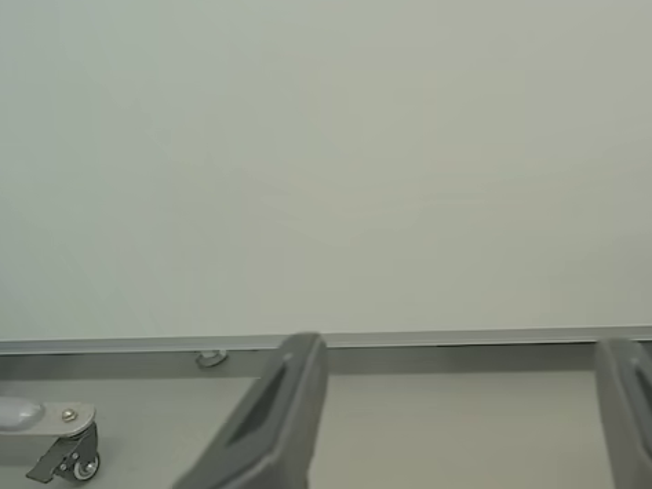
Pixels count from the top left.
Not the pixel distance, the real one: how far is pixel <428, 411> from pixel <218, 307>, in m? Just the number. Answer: 0.262
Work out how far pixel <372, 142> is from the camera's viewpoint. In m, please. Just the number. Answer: 0.640
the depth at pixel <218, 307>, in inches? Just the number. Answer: 30.7
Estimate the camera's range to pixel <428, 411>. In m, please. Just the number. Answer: 0.741
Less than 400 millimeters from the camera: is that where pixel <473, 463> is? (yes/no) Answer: No.
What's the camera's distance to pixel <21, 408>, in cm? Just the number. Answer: 74.6
